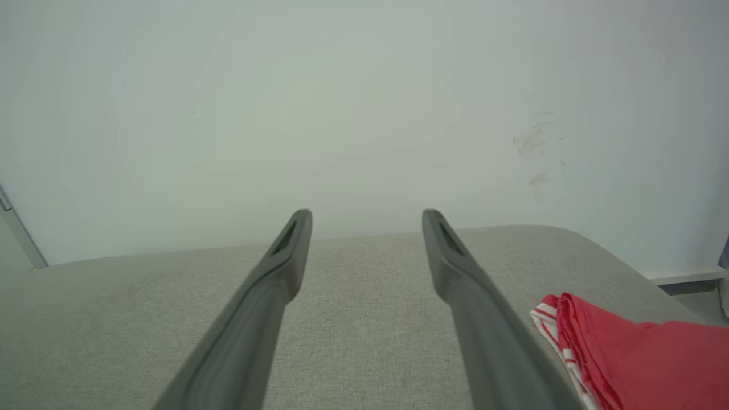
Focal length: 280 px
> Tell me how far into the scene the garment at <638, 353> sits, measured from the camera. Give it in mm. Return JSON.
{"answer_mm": 212}
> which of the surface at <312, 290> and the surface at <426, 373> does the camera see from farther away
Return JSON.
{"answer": "surface at <312, 290>"}
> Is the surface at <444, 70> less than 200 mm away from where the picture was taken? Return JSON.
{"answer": false}
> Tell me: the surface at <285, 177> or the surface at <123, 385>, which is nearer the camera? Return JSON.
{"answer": "surface at <123, 385>"}
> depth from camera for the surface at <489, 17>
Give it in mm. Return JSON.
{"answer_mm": 525}
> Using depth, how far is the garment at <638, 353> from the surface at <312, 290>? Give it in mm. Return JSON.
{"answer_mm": 325}
